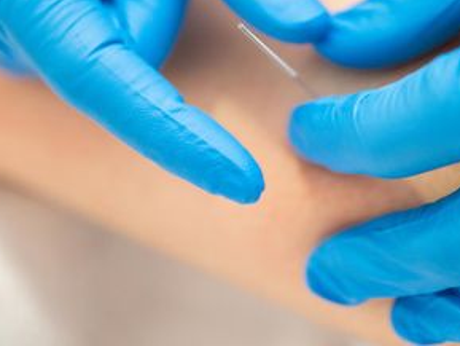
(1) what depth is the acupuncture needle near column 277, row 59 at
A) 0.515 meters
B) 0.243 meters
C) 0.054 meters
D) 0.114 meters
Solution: B) 0.243 meters
